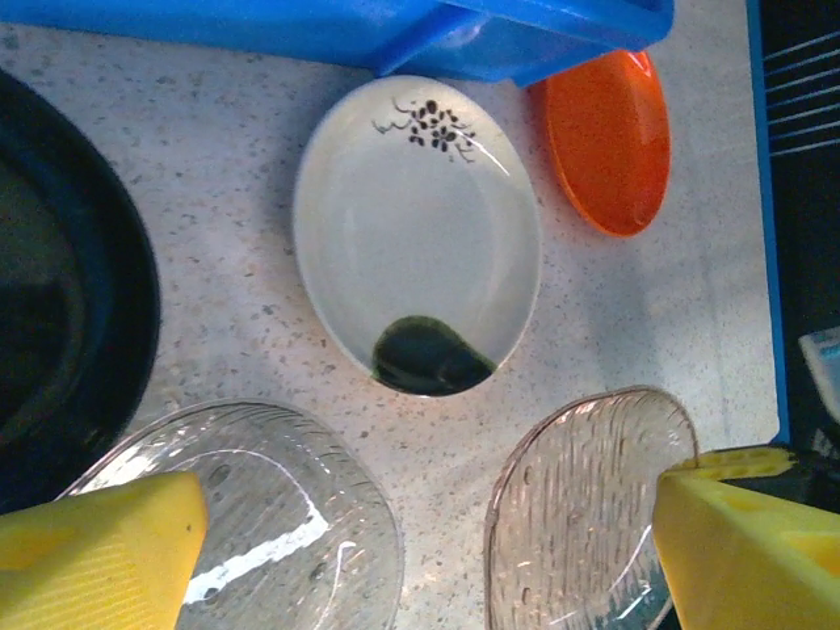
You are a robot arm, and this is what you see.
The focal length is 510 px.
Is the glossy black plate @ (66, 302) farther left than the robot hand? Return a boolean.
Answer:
True
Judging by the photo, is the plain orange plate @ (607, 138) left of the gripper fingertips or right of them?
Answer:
Right.
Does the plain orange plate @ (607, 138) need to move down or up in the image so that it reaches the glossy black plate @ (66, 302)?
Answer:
Down.
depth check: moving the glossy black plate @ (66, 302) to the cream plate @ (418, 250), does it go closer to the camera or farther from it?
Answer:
Farther.
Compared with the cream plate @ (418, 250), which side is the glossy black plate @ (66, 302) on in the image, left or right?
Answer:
Left.
